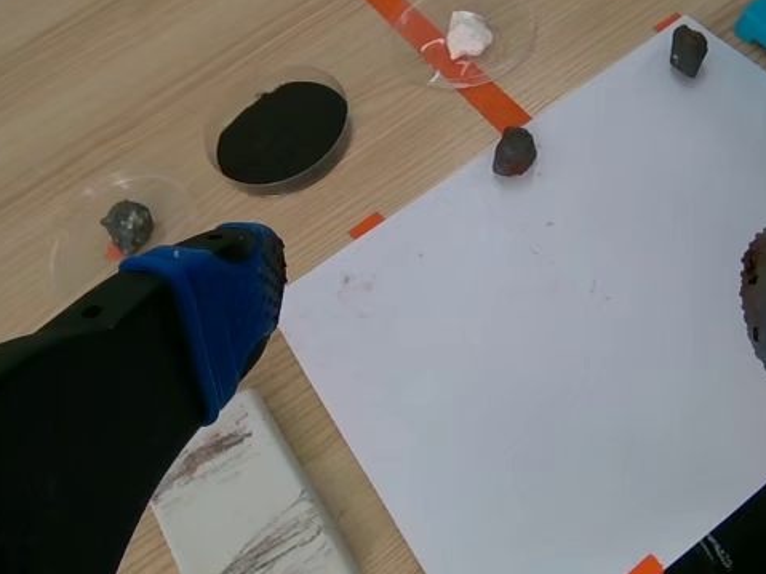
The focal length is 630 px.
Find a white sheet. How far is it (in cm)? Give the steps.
Location: (581, 323)
Edges: (537, 161), (760, 485)
Apparent size = √((760 − 537)² + (485 − 161)²) = 393 px
Physical size ≈ 18.7 cm
Distance = focal length × physical size / apparent size = 630 × 18.7 / 393 = 30.0 cm
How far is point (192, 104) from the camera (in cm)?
40.6
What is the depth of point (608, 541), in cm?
25.1
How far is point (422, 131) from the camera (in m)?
0.366
